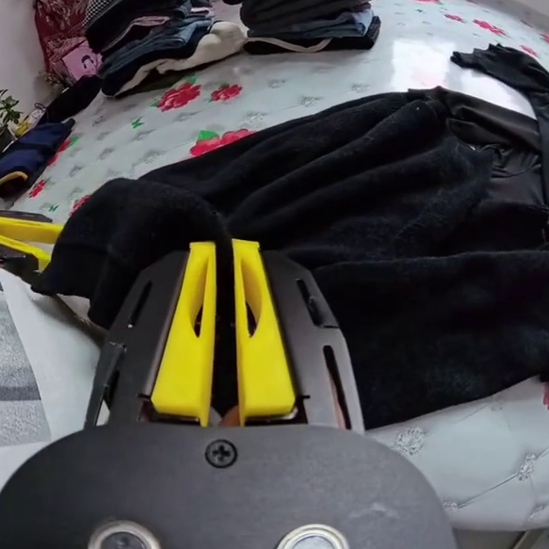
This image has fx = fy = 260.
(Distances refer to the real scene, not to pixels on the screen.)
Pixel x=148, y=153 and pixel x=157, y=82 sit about 442 mm from each other.
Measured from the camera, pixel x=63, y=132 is 768 mm away.
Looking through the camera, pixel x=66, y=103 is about 886 mm away.
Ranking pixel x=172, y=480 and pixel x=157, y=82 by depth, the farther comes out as pixel x=157, y=82.
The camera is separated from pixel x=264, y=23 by 615 mm.
